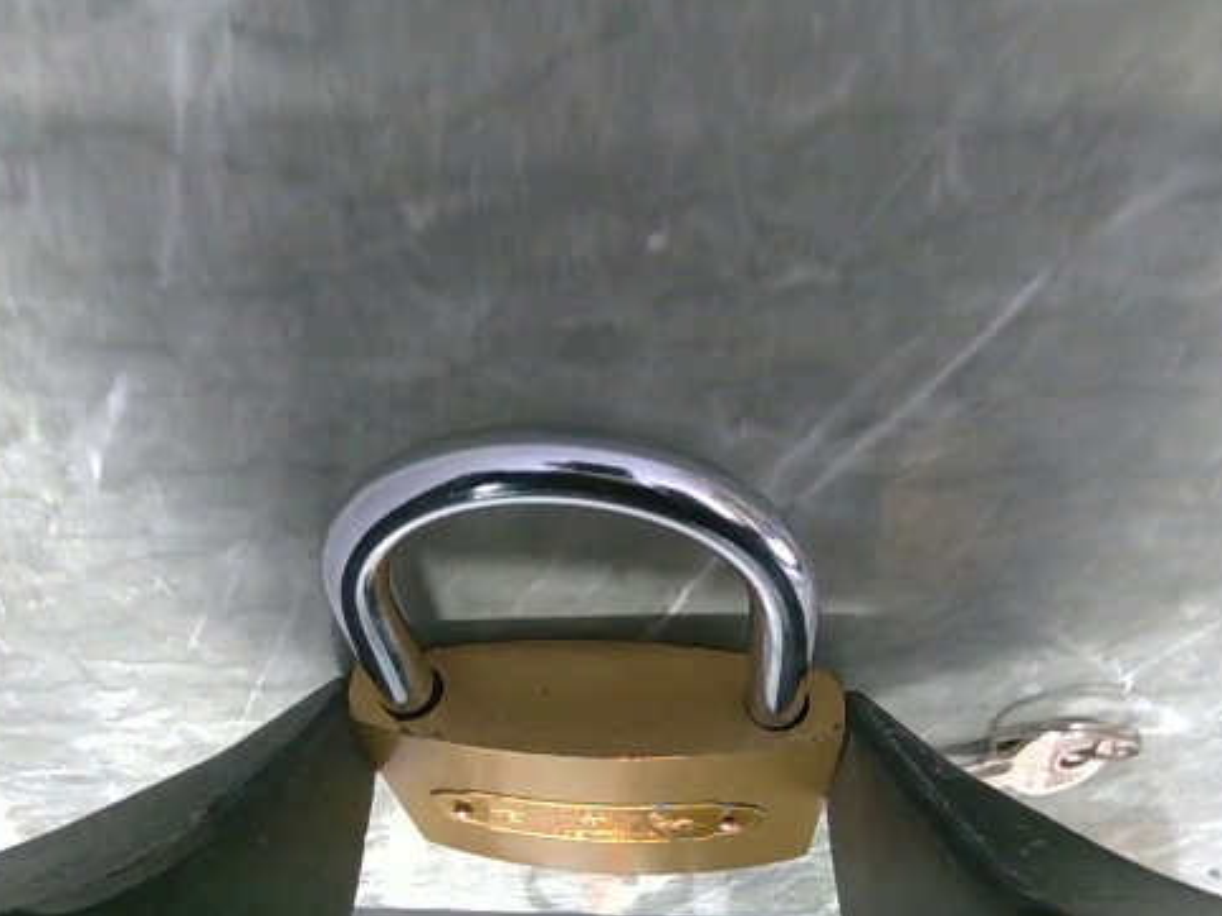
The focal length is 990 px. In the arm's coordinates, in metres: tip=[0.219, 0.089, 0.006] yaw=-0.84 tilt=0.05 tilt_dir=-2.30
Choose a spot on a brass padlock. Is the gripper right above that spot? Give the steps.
Brass padlock: pixel (593, 788)
Spot straight below the gripper: (610, 703)
Gap right in the picture ≈ -0.002 m
Gap up in the picture ≈ 0.008 m (measured parallel to the ground, though from here the point appears below the landing spot)
Picture right, in the arm's axes = (cos(yaw), sin(yaw)) = (cos(-0.84), sin(-0.84)) = (0.667, -0.745)
Picture up, in the arm's axes = (-sin(yaw), cos(yaw)) = (0.745, 0.667)
Move = gap right * picture right + gap up * picture up = -0.002 * (0.667, -0.745) + 0.008 * (0.745, 0.667) = (0.005, 0.007) m
Goal = tip + move = (0.219, 0.089) + (0.005, 0.007) = (0.224, 0.096) m
Length of the move = sqrt(0.005^2 + 0.007^2) = 0.009 m
Lined up (within 0.02 m)? 0.009 < 0.02, so yes
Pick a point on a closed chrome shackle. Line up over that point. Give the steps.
Closed chrome shackle: pixel (573, 479)
Spot straight below the gripper: (610, 703)
Gap right in the picture ≈ -0.002 m
Gap up in the picture ≈ 0.054 m
Picture right, in the arm's axes = (cos(yaw), sin(yaw)) = (cos(-0.84), sin(-0.84)) = (0.667, -0.745)
Picture up, in the arm's axes = (-sin(yaw), cos(yaw)) = (0.745, 0.667)
Move = gap right * picture right + gap up * picture up = -0.002 * (0.667, -0.745) + 0.054 * (0.745, 0.667) = (0.039, 0.038) m
Goal = tip + move = (0.219, 0.089) + (0.039, 0.038) = (0.258, 0.127) m
Length of the move = sqrt(0.039^2 + 0.038^2) = 0.054 m
Lined up before the move (within 0.02 m)? 0.054 >= 0.02, so no
